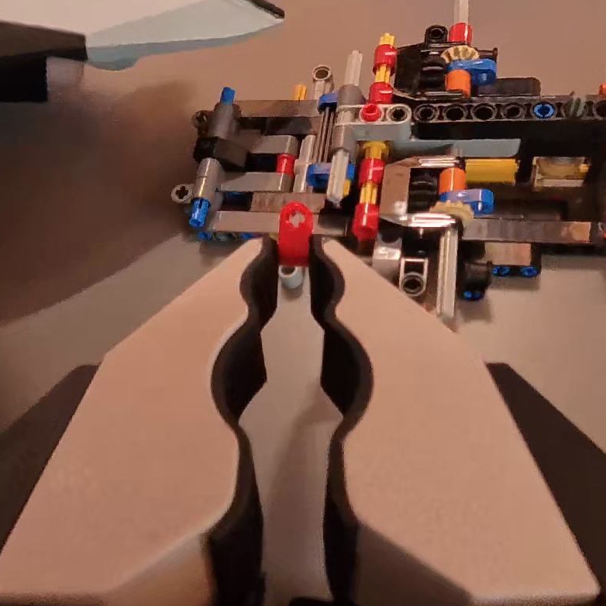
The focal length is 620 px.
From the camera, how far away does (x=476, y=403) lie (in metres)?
0.088

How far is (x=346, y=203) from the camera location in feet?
0.659

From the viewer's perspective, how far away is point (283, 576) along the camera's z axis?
6.44 inches

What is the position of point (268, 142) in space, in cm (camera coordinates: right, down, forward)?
(-1.2, -5.7, 22.0)

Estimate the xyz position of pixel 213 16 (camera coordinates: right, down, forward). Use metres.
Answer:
(-0.028, -0.089, 0.194)

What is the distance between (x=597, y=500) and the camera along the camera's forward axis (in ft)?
0.245

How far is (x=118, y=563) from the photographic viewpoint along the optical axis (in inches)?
2.59

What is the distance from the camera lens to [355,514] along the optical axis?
7.2 centimetres

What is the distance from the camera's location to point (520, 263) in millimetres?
185

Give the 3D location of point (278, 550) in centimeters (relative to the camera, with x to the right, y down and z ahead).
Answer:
(-0.7, 6.6, 16.7)

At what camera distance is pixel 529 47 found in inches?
9.22

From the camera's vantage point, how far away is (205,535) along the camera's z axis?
0.069 m
